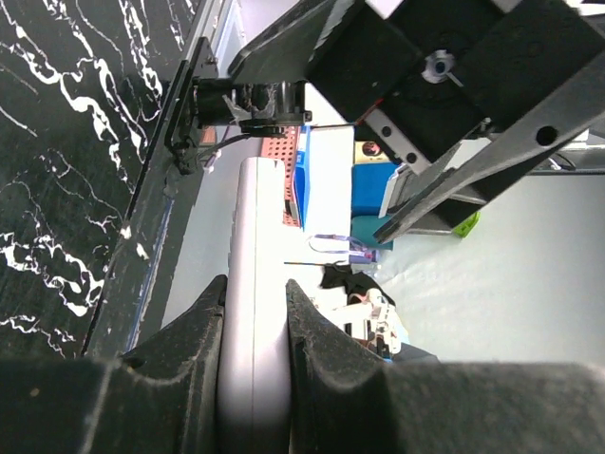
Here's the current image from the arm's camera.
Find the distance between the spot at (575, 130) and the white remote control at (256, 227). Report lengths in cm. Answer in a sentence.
The 3D distance between the spot at (575, 130) and the white remote control at (256, 227) comes to 13.8 cm.

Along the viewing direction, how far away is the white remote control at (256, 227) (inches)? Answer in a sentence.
The white remote control at (256, 227) is at a depth of 5.3 in.

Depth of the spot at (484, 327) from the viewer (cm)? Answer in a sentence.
Seen from the camera, the spot at (484, 327) lies at a depth of 271.3 cm.

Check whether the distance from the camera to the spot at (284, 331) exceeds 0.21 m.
No.

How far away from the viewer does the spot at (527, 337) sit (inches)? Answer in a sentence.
The spot at (527, 337) lies at roughly 104.4 in from the camera.

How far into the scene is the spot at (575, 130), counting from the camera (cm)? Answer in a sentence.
The spot at (575, 130) is at a depth of 17.7 cm.

